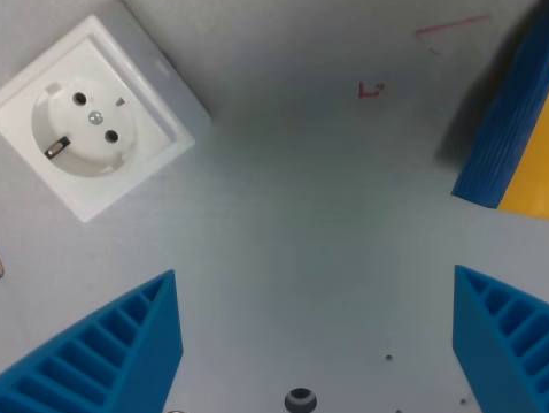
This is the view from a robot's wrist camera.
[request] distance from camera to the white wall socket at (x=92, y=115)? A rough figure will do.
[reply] 30 centimetres
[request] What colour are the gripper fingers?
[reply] The gripper fingers are blue.
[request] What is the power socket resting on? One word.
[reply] Table
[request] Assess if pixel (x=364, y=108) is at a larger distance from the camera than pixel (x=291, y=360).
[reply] no
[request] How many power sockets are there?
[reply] There is one power socket.
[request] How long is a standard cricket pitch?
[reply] About 20 metres
